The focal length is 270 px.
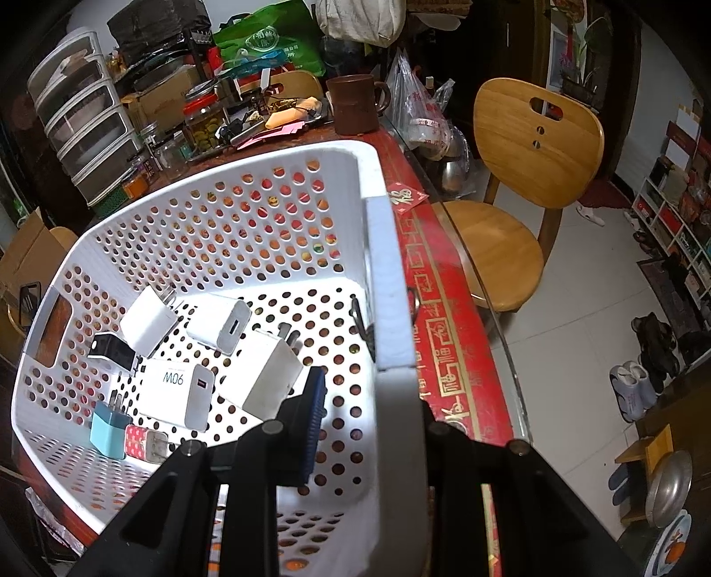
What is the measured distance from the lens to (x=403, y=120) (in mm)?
634

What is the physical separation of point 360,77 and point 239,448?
1.835 feet

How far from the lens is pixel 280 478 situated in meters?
0.07

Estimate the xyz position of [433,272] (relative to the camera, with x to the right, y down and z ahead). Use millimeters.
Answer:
(74, -30, 242)

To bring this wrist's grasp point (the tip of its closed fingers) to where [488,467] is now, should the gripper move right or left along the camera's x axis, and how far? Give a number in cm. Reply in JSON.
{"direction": "right", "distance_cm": 4.1}

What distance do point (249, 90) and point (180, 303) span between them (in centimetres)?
66.2

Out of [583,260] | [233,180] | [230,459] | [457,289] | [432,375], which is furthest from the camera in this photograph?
[583,260]

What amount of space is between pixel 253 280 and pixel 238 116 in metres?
0.51

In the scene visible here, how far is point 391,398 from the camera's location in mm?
63

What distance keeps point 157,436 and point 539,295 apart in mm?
1353

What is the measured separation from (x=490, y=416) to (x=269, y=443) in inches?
6.28

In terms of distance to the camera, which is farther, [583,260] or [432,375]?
[583,260]

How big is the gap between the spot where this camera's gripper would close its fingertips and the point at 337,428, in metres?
0.06

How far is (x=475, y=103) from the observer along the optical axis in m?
0.59

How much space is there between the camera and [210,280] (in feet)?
0.77

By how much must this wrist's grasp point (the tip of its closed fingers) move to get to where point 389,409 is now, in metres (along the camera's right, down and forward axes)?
(0.008, -0.011, -0.067)

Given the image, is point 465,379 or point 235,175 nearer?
point 235,175

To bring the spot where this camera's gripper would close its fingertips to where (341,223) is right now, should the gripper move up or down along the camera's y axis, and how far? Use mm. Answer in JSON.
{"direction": "up", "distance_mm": 94}

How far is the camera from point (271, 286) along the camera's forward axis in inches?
9.45

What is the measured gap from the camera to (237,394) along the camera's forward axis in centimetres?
14.0

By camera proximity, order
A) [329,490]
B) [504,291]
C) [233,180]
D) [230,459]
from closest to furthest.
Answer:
[230,459]
[329,490]
[233,180]
[504,291]

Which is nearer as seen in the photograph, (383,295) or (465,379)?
(383,295)

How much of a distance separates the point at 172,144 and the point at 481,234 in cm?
88.3

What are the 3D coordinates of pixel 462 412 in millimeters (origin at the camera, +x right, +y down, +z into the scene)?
(77, 76, 171)

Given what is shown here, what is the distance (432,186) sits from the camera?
0.32 metres

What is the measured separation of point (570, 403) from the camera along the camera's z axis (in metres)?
0.76

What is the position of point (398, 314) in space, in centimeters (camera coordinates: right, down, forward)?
(1.2, 0.3, 7.4)
